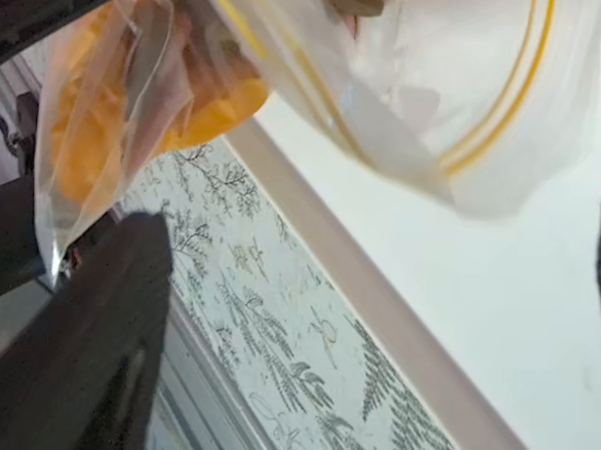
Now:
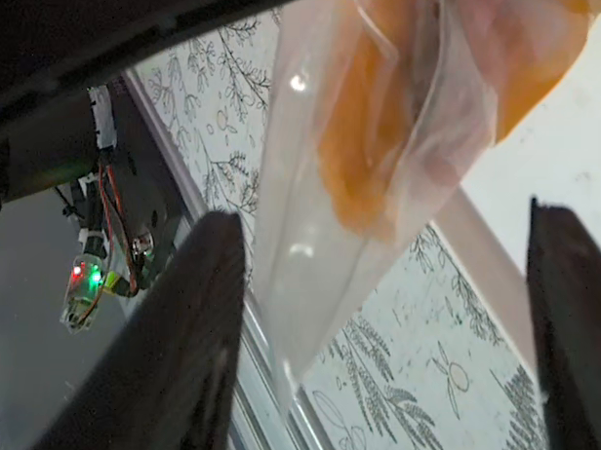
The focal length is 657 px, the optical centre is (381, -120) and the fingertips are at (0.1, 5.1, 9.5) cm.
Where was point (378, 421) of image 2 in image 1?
[291, 399]
